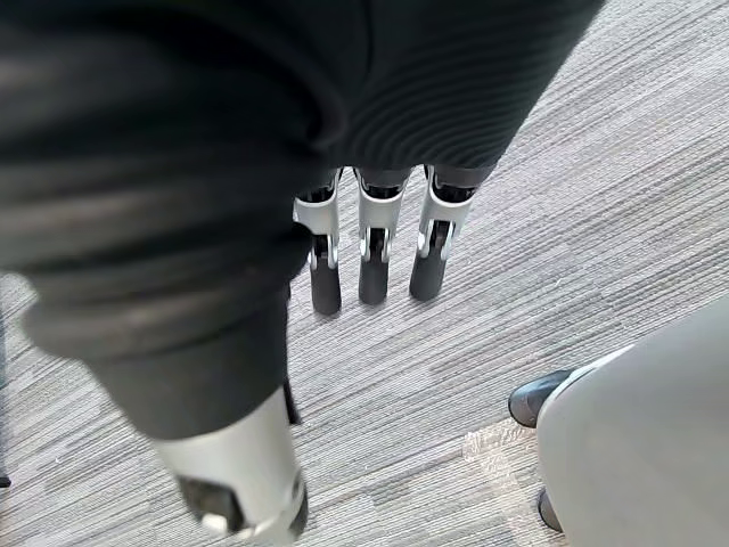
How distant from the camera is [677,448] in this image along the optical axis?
6.21 inches

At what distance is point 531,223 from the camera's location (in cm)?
55.0

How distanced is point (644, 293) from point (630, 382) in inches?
16.53

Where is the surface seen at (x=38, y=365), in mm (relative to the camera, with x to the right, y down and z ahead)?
(-882, 216, 958)

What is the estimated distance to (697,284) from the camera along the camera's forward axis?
0.47 meters

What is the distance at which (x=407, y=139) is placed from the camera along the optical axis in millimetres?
71

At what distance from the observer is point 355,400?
2.010 feet

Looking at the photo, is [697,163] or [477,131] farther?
[697,163]

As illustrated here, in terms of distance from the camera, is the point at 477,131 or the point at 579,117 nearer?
the point at 477,131

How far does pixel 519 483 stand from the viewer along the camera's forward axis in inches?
20.23

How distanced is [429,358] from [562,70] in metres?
0.52

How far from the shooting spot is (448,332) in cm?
57.3

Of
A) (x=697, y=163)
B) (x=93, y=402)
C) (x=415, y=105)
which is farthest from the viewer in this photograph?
(x=93, y=402)

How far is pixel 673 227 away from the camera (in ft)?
1.60

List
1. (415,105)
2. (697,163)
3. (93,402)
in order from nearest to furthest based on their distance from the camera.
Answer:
(415,105)
(697,163)
(93,402)

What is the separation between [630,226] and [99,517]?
119.9 centimetres

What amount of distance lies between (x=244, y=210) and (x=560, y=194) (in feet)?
2.01

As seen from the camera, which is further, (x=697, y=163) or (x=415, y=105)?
(x=697, y=163)

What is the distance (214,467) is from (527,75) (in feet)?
0.29

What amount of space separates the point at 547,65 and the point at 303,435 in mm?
669

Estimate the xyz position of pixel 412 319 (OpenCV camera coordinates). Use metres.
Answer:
(0.100, 0.055, 0.596)

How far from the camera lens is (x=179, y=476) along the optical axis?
2.49 inches

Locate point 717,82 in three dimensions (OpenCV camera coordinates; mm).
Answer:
(532, -302, 488)
